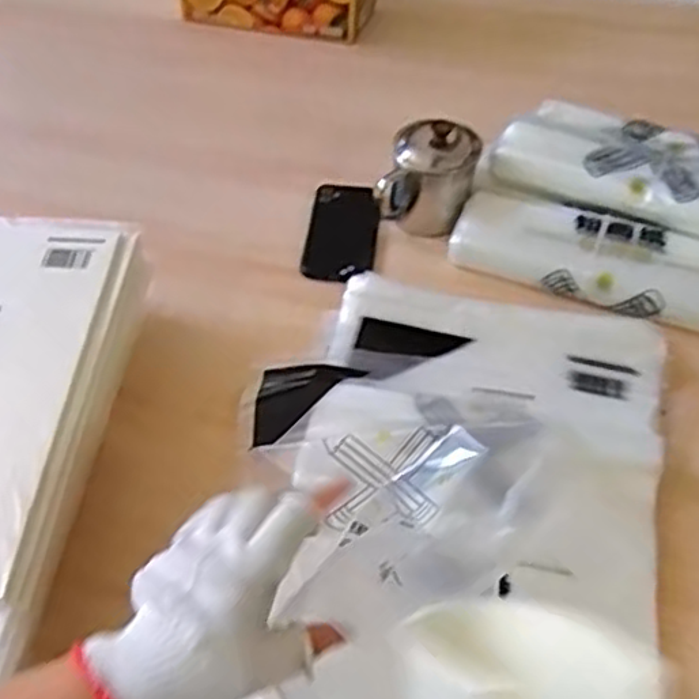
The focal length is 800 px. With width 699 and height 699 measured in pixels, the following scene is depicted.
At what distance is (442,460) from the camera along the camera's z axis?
65.8cm

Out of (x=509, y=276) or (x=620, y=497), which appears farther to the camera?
(x=509, y=276)

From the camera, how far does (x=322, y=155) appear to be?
1069 millimetres

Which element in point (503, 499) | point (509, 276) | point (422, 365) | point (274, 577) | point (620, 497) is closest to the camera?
point (274, 577)

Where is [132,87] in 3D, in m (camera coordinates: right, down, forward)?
(-0.296, -0.352, 1.077)

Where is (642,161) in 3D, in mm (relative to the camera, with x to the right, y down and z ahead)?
(278, -179, 847)

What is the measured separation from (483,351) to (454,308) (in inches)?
2.23

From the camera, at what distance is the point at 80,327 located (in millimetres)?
652

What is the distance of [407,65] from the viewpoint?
1.108m

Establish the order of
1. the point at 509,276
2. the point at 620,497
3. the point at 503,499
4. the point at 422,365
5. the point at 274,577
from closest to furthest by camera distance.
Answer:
1. the point at 274,577
2. the point at 503,499
3. the point at 620,497
4. the point at 422,365
5. the point at 509,276

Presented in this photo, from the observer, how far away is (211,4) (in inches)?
44.70

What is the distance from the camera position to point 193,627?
1.199 ft

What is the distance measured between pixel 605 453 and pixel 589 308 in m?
0.173

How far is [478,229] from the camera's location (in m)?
0.873

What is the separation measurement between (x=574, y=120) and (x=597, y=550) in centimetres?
49.0

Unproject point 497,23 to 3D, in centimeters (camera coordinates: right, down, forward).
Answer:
(18.0, -41.3, 110.1)

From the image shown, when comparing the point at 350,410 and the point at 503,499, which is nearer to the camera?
the point at 503,499

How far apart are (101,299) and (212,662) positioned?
1.299 feet

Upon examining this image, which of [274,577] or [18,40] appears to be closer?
[274,577]

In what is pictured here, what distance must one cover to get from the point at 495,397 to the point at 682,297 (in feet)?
0.692

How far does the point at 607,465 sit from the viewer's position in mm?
704

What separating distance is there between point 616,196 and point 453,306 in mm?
195

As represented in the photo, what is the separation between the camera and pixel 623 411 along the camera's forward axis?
2.448ft
